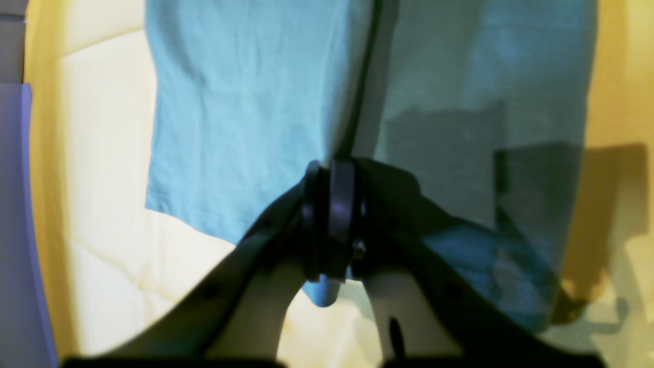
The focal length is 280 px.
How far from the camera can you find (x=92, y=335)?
33.3 centimetres

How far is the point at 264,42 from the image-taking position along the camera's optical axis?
163 mm

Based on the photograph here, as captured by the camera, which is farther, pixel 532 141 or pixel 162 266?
pixel 162 266

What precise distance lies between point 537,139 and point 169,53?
0.245 meters

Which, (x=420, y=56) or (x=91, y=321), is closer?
(x=420, y=56)

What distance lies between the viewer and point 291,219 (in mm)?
85

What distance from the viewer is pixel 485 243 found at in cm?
11.5

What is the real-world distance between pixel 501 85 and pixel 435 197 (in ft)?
0.167

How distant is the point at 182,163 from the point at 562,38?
0.764ft

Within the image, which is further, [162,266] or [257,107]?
[162,266]

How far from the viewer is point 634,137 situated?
0.301ft

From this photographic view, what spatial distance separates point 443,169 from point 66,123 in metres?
0.424

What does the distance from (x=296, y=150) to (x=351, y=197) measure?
0.275 ft

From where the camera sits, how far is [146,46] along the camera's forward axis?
0.230 m

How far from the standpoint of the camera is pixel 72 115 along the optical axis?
319 millimetres

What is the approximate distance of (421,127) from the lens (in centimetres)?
12.7

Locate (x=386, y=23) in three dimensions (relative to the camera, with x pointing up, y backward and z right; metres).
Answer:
(0.075, -0.127, 0.025)

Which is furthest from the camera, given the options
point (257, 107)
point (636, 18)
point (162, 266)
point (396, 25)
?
point (162, 266)

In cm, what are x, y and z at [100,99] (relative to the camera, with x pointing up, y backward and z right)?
(9.1, -28.7, -24.2)

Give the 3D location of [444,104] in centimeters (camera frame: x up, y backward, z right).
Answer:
(3.6, -12.0, 4.8)

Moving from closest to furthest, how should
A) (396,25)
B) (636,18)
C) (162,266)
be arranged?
(636,18), (396,25), (162,266)

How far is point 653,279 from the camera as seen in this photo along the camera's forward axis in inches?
3.73
